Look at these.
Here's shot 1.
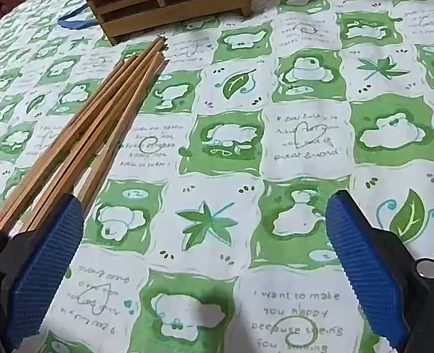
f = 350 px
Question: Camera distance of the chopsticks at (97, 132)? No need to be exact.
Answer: 23 cm

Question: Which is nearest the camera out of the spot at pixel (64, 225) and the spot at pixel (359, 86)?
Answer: The spot at pixel (64, 225)

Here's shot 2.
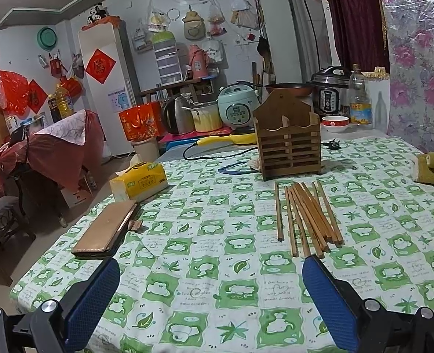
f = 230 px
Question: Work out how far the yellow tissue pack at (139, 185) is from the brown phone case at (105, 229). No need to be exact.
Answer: 15 cm

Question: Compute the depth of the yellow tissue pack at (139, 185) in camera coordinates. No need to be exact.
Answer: 49 cm

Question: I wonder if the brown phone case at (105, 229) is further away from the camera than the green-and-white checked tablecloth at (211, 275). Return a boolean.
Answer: True

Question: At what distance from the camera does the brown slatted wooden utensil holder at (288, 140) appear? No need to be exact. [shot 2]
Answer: 47 cm

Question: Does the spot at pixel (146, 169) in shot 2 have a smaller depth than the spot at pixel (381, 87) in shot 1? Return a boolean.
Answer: False

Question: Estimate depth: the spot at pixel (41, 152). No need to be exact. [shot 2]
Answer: 118 cm

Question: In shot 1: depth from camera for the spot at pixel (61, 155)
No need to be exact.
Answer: 23 cm

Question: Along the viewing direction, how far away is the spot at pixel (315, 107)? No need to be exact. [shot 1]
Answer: 18 cm

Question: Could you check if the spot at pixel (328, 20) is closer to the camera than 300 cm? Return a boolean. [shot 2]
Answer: True

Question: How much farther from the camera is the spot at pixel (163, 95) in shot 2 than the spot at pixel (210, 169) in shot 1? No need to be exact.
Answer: 213 cm

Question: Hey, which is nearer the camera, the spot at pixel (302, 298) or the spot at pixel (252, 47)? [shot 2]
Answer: The spot at pixel (302, 298)

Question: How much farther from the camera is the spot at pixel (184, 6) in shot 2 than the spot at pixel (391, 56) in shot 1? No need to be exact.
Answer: 189 cm

